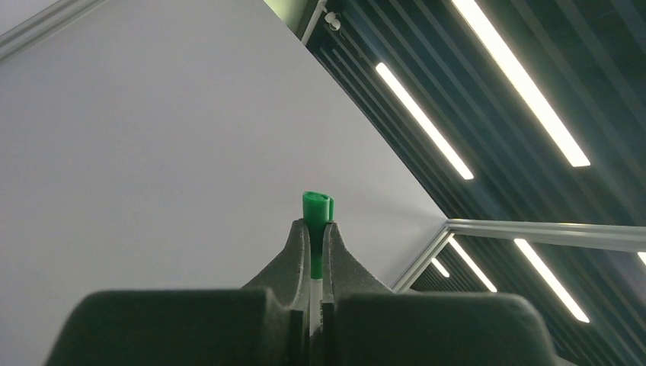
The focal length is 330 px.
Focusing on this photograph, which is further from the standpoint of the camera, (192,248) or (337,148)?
(337,148)

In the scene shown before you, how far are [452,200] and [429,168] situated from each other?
18.34 inches

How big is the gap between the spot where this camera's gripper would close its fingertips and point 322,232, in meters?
0.018

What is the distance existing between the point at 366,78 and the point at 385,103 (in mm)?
286

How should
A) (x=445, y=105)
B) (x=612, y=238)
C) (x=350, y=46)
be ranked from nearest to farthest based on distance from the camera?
(x=612, y=238), (x=445, y=105), (x=350, y=46)

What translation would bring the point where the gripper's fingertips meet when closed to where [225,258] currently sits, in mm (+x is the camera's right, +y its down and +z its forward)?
(-239, 156, 644)

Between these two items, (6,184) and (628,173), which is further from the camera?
(628,173)

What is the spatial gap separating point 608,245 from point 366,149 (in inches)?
22.18

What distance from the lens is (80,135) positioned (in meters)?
0.719

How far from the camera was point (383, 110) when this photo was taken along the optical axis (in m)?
3.092

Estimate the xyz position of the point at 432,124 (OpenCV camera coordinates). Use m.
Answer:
(0.915, -0.526, 2.777)

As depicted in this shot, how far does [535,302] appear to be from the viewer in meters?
3.487

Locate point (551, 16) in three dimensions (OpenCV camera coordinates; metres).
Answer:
(1.141, -0.854, 1.624)

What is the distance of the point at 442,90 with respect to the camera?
242.5cm

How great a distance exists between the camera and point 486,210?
3216 mm

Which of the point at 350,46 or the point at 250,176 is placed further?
the point at 350,46

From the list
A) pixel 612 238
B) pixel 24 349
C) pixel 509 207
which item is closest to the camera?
pixel 612 238

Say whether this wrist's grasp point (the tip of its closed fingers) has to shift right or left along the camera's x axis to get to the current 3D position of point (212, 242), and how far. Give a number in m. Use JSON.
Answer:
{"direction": "left", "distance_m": 0.267}

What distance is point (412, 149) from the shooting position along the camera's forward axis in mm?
3278

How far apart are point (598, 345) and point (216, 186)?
417.0 centimetres

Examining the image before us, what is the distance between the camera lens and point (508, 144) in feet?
7.906

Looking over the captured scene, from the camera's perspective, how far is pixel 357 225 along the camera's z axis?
904 mm

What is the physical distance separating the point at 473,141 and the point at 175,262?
8.188 ft

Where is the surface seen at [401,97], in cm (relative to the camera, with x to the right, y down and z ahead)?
(64.0, -73.9, 270.6)

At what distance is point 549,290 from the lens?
3.333 meters

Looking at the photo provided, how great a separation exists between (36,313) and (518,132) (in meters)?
2.601

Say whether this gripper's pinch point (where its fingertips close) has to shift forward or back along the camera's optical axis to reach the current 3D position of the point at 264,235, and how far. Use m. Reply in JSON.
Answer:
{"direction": "forward", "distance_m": 0.676}
